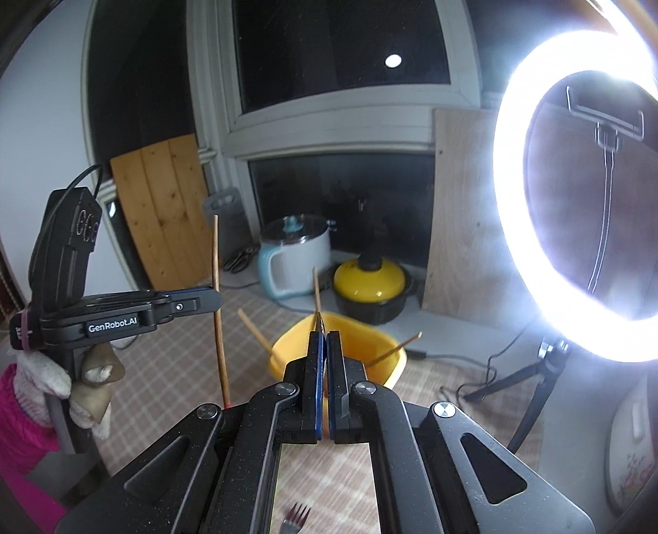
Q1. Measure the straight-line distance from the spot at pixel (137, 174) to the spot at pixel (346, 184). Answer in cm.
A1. 55.6 centimetres

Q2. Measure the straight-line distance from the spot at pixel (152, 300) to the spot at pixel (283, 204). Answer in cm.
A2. 67.9 centimetres

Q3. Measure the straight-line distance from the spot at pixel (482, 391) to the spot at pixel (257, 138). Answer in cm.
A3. 75.6 centimetres

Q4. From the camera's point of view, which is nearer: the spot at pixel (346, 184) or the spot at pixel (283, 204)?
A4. the spot at pixel (346, 184)

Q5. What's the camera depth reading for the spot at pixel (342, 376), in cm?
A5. 8.5 centimetres

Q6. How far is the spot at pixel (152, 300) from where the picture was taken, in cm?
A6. 13.8 centimetres

